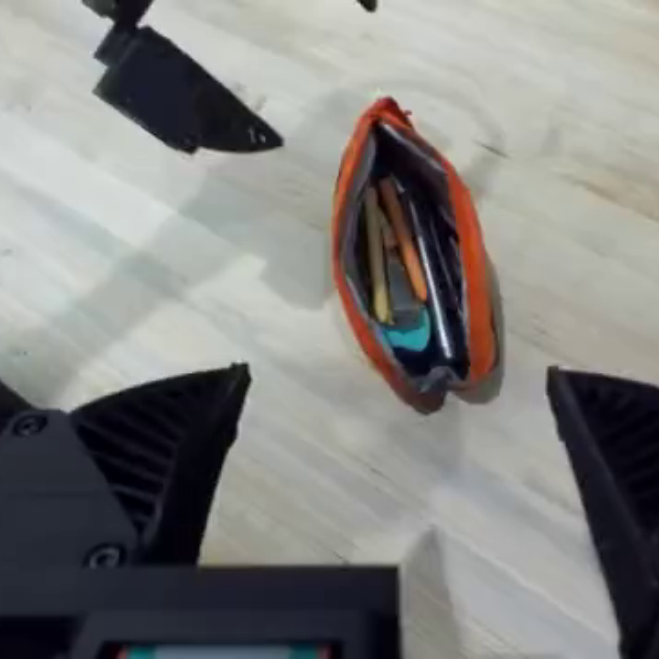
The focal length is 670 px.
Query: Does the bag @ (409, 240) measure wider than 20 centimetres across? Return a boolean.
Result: False
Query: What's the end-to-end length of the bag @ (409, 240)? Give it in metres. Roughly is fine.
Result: Looks like 0.22 metres.
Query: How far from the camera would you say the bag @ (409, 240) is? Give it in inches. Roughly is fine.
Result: Depth: 19 inches.
